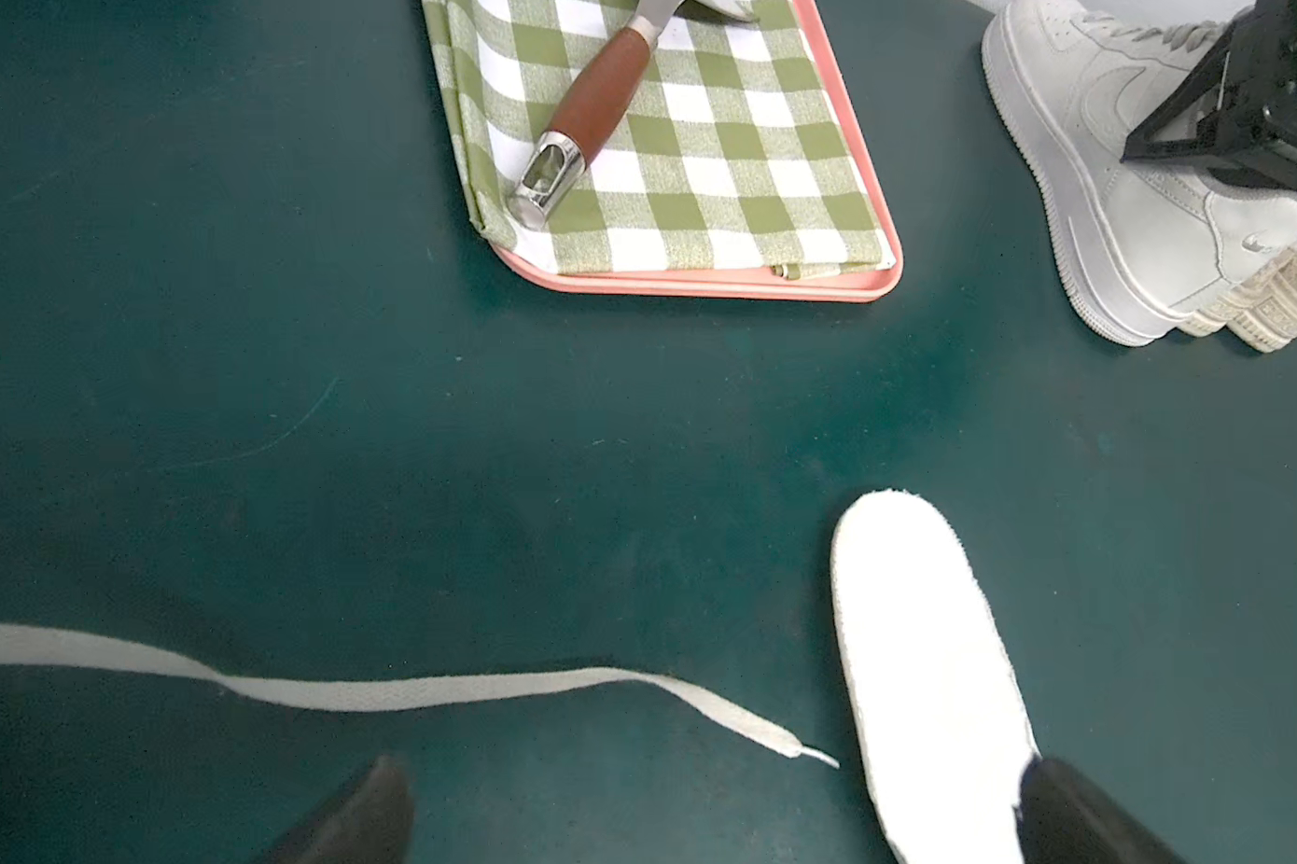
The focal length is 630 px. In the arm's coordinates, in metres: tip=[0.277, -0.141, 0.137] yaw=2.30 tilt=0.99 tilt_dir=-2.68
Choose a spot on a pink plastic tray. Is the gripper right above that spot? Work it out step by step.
Pink plastic tray: pixel (685, 284)
Going straight down, the gripper lands at: (572, 793)
Error right in the image ≈ 0.026 m
Error up in the image ≈ 0.185 m
Image right, in the arm's axes = (cos(yaw), sin(yaw)) = (cos(2.30), sin(2.30)) = (-0.666, 0.746)
Image up, in the arm's axes = (-sin(yaw), cos(yaw)) = (-0.746, -0.666)
Move = error right · image right + error up · image up = 0.026 · (-0.666, 0.746) + 0.185 · (-0.746, -0.666) = (-0.155, -0.104) m
Goal = tip + move = (0.277, -0.141) + (-0.155, -0.104) = (0.122, -0.245) m
Length of the move = √((-0.155)² + (-0.104)²) = 0.187 m
Lined up (within 0.02 m)? 0.187 ≥ 0.02, so no
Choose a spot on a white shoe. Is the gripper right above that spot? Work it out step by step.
White shoe: pixel (1158, 237)
Going straight down, the gripper lands at: (572, 793)
Error right in the image ≈ 0.299 m
Error up in the image ≈ 0.269 m
Image right, in the arm's axes = (cos(yaw), sin(yaw)) = (cos(2.30), sin(2.30)) = (-0.666, 0.746)
Image up, in the arm's axes = (-sin(yaw), cos(yaw)) = (-0.746, -0.666)
Move = error right · image right + error up · image up = 0.299 · (-0.666, 0.746) + 0.269 · (-0.746, -0.666) = (-0.400, 0.044) m
Goal = tip + move = (0.277, -0.141) + (-0.400, 0.044) = (-0.123, -0.097) m
Length of the move = √((-0.400)² + 0.044²) = 0.402 m
Lined up (within 0.02 m)? 0.402 ≥ 0.02, so no
